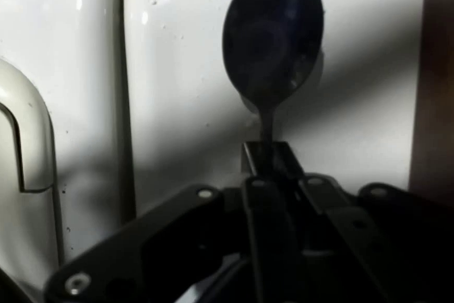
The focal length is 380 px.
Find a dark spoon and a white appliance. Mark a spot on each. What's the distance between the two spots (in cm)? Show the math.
Dark spoon: at (274, 34), depth ≈ 14.2 cm
White appliance: at (186, 86), depth ≈ 18.1 cm
Offset across the image ≈ 3.7 cm
Depth offset = 18.1 − 14.2 = 3.9 cm
Total distance = √(offset across the image² + depth offset²) = √(3.7² + 3.9²) = 5.4 cm
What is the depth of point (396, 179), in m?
0.193
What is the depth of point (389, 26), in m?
0.178
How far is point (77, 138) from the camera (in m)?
0.181
